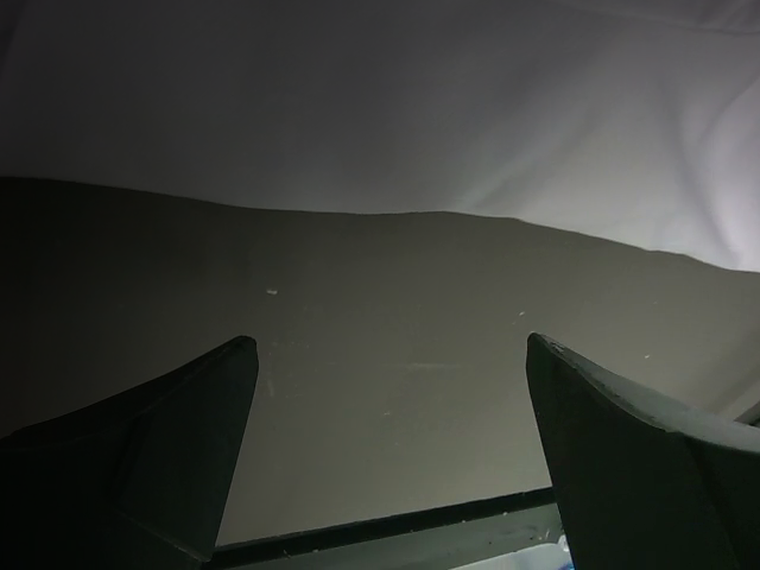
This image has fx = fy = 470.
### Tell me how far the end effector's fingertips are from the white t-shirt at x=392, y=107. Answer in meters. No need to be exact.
0.07

